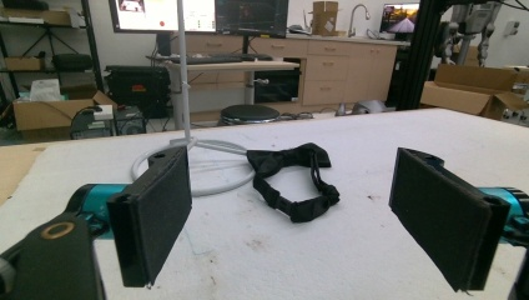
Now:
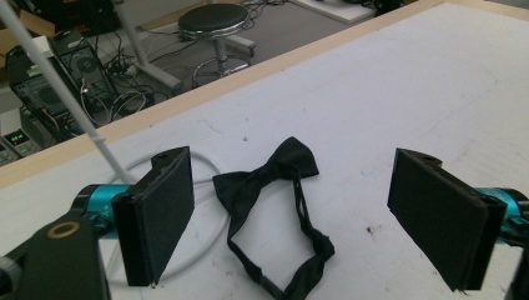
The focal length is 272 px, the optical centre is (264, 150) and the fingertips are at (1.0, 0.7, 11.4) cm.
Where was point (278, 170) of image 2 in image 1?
[299, 155]
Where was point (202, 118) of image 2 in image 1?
[241, 133]
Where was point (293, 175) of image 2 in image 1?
[311, 155]
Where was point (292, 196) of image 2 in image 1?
[308, 172]
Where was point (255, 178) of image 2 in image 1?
[280, 153]
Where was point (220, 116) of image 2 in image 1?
[255, 134]
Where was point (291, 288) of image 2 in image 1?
[301, 202]
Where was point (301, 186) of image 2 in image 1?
[316, 165]
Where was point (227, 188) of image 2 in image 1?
[257, 156]
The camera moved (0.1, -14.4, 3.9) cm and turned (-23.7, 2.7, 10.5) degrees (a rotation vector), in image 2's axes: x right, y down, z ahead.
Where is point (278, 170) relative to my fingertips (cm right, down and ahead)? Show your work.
Match in image 1: (299, 155)
Lens distortion: small
Without the rotation = (299, 155) rotated by (23.7, -2.7, -10.5) degrees = (278, 31)
Shift in y = 31 - 170 = -139 px
Pixels from centre = 31 - 150 = -119 px
Depth = (focal length * move down - pixels from centre * move ahead) / shift = (272 * (-14.4) - (-119) * 3.9) / (-139) = (-3916.8 - (-464.1)) / (-139) = -3452.7 / (-139) = 24.8 cm
Right of the camera = (x - centre x) * depth / focal length = (278 - 264) * 24.8 / 272 = 1.3 cm
Down from the camera = (y - centre y) * depth / focal length = (170 - 150) * 24.8 / 272 = 1.8 cm
Offset = (right, down, depth) - fingertips = (1.3, 1.8, 24.8) - (1.0, 0.7, 11.4) = (0.3, 1.1, 13.4) cm
Between the fingers? no
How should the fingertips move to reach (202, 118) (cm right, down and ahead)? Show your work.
Match in image 1: (241, 133)
Lens distortion: small
Without the rotation = (241, 133) rotated by (23.7, -2.7, -10.5) degrees = (210, 17)
Shift in y = 17 - 118 = -101 px
Pixels from centre = 17 - 150 = -133 px
Depth = (focal length * move down - pixels from centre * move ahead) / shift = (272 * (-14.4) - (-133) * 3.9) / (-101) = (-3916.8 - (-518.7)) / (-101) = -3398.1 / (-101) = 33.6 cm
Right of the camera = (x - centre x) * depth / focal length = (202 - 264) * 33.6 / 272 = -7.7 cm
Down from the camera = (y - centre y) * depth / focal length = (118 - 150) * 33.6 / 272 = -4.0 cm
Offset = (right, down, depth) - fingertips = (-7.7, -4.0, 33.6) - (1.0, 0.7, 11.4) = (-8.7, -4.7, 22.2) cm
Between the fingers? no
